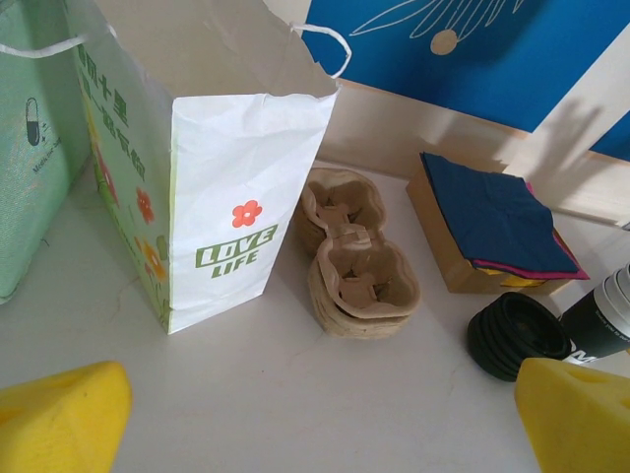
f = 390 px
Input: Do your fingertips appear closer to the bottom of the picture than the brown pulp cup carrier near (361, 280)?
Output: yes
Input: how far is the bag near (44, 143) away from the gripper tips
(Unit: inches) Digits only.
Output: 14.8
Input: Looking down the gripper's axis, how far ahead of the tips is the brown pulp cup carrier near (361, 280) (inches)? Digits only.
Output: 12.2
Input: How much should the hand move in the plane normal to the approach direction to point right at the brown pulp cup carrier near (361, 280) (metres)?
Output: right by 0.049 / down by 0.167
